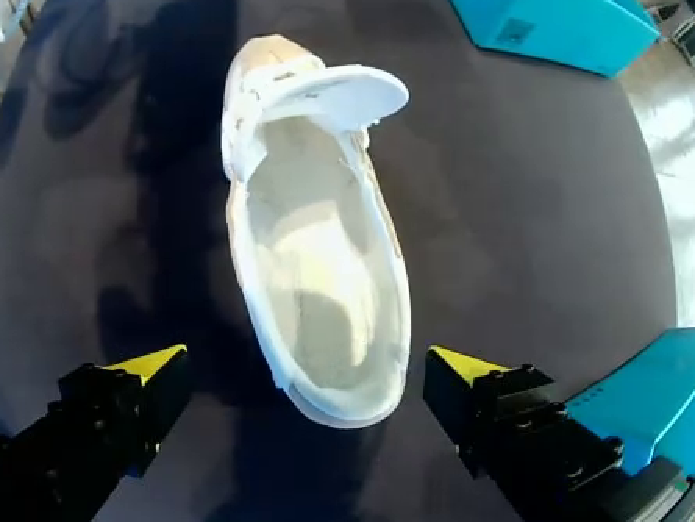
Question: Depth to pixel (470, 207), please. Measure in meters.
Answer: 0.281 m

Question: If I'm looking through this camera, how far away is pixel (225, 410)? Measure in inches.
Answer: 9.2 in

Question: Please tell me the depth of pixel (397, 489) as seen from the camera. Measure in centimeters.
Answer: 24.4 cm

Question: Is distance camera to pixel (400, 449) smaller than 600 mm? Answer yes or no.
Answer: yes

